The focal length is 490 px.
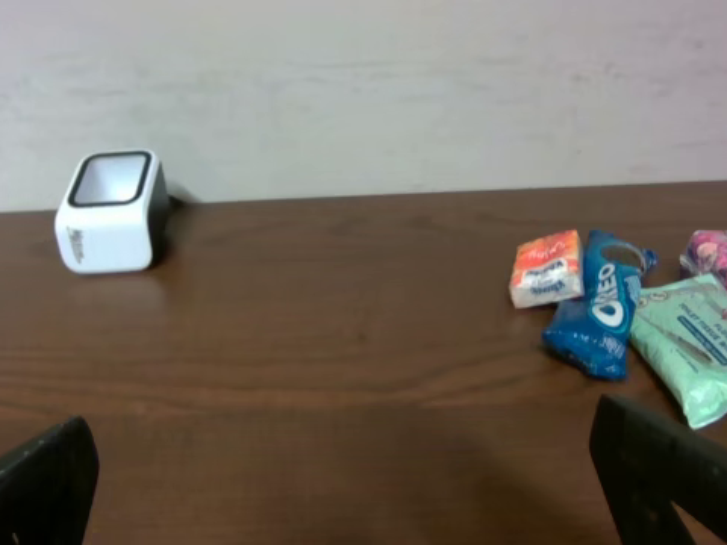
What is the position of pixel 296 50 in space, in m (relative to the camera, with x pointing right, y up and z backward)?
(-0.074, 0.240, -0.526)

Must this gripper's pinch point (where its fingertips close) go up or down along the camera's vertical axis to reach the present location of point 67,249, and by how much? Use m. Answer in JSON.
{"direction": "up", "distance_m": 0.057}

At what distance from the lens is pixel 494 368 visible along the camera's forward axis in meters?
0.356

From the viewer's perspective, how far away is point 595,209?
57.7 cm

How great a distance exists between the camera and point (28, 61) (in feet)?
1.674

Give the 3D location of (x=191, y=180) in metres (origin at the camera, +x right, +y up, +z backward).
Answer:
(-0.213, 0.113, -0.595)

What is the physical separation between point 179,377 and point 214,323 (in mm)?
66

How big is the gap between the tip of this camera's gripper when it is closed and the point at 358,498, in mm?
195

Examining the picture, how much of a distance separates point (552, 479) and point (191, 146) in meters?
0.502

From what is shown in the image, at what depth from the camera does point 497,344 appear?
0.377m

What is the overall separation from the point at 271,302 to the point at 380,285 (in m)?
0.099

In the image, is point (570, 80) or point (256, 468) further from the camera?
point (570, 80)

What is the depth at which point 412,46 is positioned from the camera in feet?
1.749

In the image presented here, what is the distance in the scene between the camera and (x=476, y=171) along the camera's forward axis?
0.614 m

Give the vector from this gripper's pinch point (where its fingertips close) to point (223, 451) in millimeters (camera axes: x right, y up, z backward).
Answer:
(-78, -74, -198)

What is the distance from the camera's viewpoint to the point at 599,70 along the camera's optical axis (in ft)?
1.845

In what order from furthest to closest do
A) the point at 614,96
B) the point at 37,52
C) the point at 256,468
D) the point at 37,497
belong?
the point at 614,96 → the point at 37,52 → the point at 256,468 → the point at 37,497

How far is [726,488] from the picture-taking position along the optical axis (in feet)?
0.218

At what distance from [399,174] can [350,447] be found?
1.274 ft

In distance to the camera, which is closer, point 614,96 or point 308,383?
point 308,383

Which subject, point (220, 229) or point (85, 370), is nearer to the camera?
point (85, 370)

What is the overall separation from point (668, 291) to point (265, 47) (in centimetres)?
44.4

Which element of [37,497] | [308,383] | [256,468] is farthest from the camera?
[308,383]

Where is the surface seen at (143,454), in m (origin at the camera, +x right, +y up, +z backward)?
(-0.134, -0.111, -0.290)

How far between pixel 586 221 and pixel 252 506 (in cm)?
45.6

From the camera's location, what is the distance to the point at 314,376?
13.70 inches

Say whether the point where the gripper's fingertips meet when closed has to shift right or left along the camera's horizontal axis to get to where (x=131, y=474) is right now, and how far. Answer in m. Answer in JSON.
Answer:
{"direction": "left", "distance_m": 0.130}
